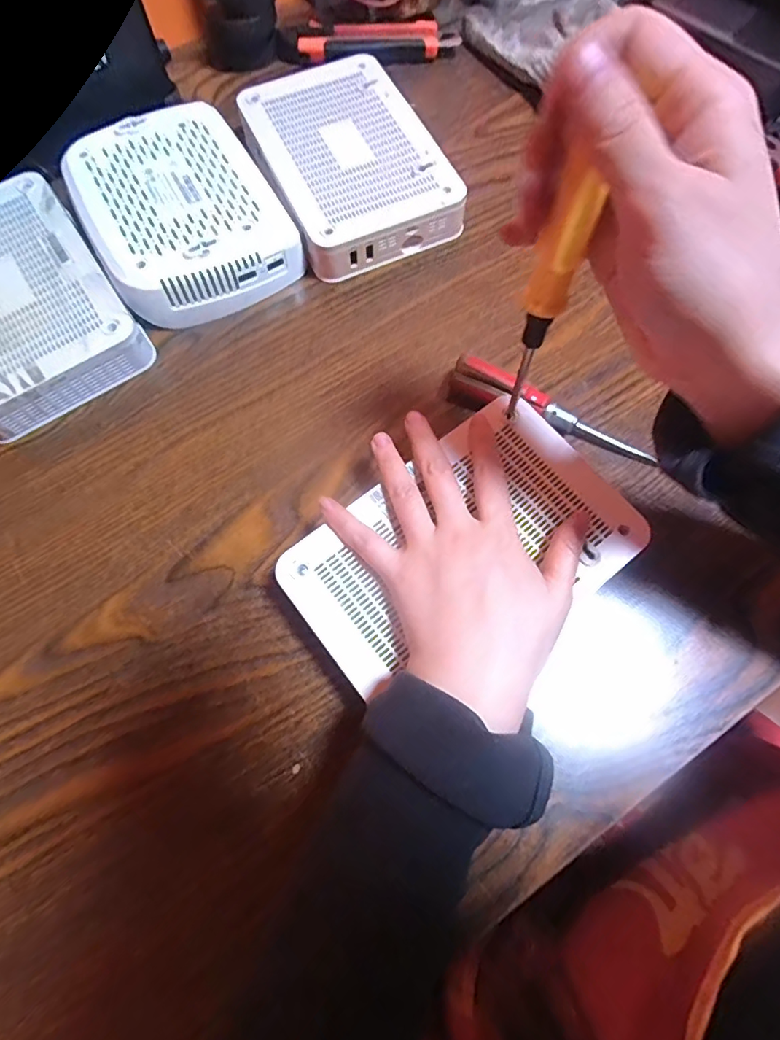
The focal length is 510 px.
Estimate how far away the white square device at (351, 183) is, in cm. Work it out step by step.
Edges: (307, 68), (406, 258)
True size: about 16.5 cm
Size in the image = sqrt((406 - 307)^2 + (258 - 68)^2) = 214 px
Depth = focal length * true size / size in the image = 510 * 16.5 / 214 = 39.3 cm
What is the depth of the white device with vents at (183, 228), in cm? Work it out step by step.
Edges: (132, 116), (231, 315)
True size: about 16.2 cm
Size in the image = sqrt((231 - 132)^2 + (315 - 116)^2) = 222 px
Depth = focal length * true size / size in the image = 510 * 16.2 / 222 = 37.2 cm
